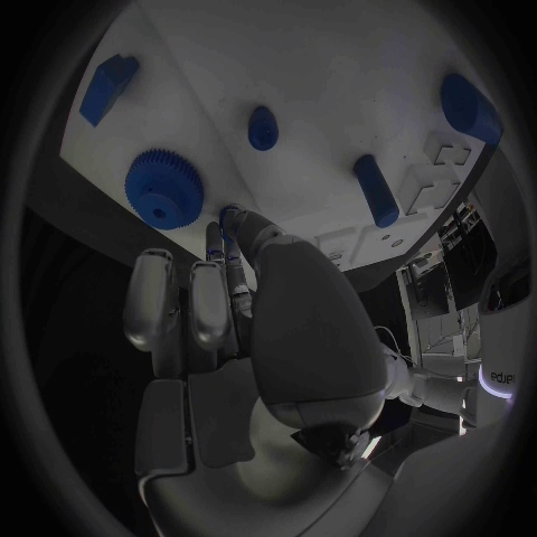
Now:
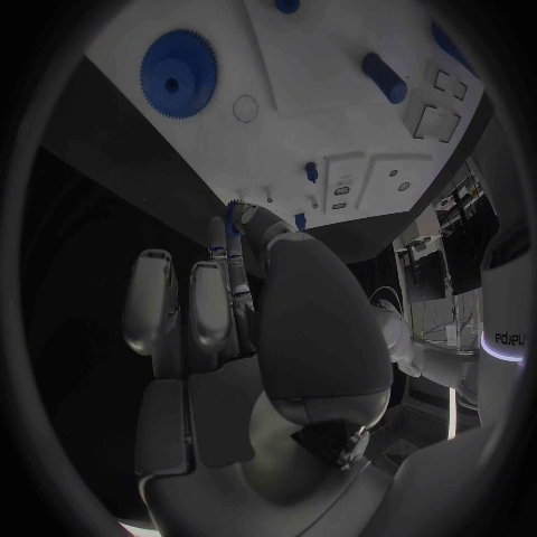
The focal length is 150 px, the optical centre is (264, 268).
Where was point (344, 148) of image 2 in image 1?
[334, 228]
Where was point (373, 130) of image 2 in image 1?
[364, 210]
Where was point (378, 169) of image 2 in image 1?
[370, 237]
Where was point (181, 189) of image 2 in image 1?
[181, 264]
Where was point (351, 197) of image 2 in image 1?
[344, 258]
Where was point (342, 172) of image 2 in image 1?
[334, 246]
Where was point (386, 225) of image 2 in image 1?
[382, 267]
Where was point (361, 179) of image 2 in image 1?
[354, 245]
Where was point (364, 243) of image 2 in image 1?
[361, 281]
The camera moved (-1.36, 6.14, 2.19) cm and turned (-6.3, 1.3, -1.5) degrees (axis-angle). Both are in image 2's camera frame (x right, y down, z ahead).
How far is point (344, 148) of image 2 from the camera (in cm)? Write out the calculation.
In image 1: (334, 228)
Lens distortion: too large to triangulate
Depth ≈ 14.5 cm
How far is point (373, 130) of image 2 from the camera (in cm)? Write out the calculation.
In image 1: (364, 210)
Lens distortion: too large to triangulate
Depth ≈ 11.6 cm
